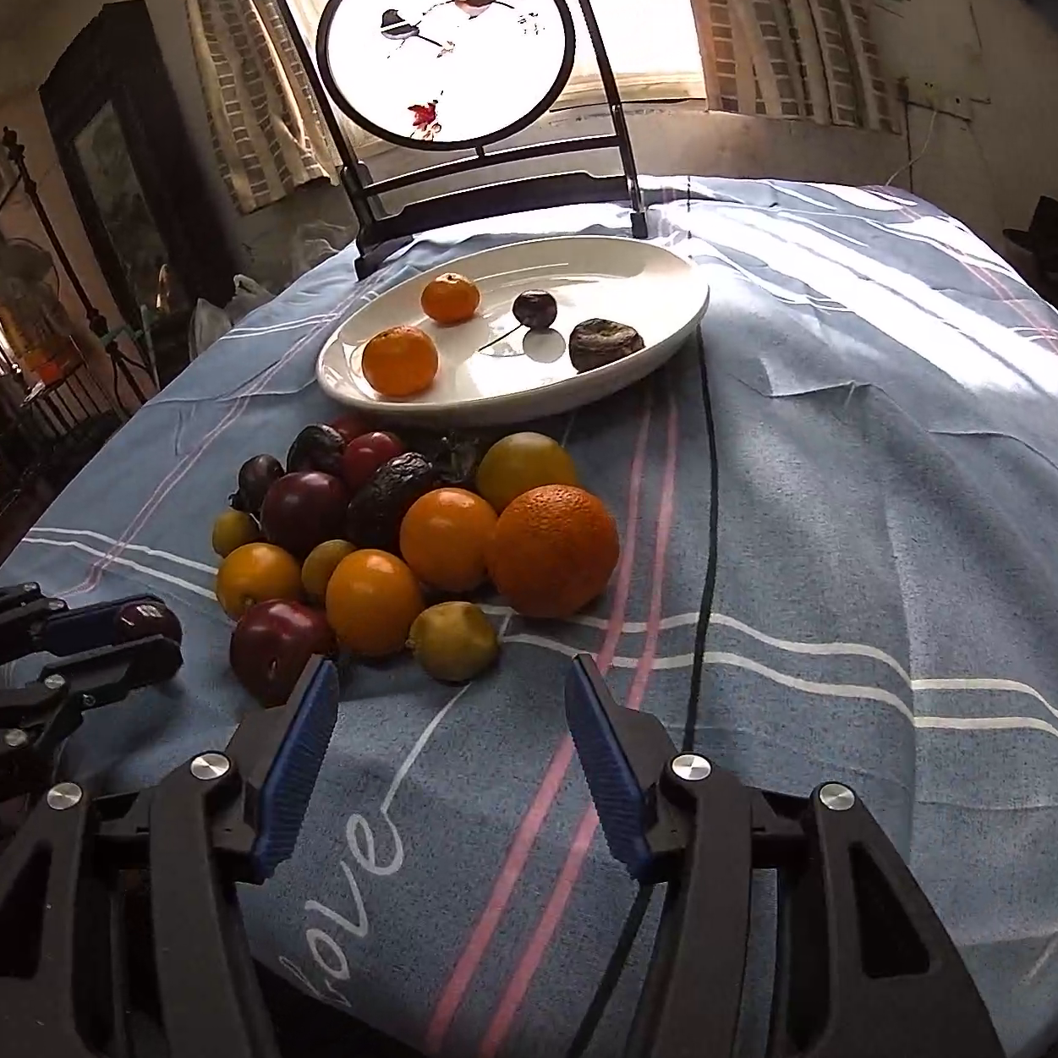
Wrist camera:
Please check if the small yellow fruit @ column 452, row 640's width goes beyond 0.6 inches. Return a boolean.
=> True
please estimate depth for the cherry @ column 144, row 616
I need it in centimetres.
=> It's roughly 17.1 centimetres from the lens.
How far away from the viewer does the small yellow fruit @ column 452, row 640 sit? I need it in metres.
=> About 0.157 metres.
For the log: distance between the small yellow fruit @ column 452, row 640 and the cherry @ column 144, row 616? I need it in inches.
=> That's roughly 4.6 inches.
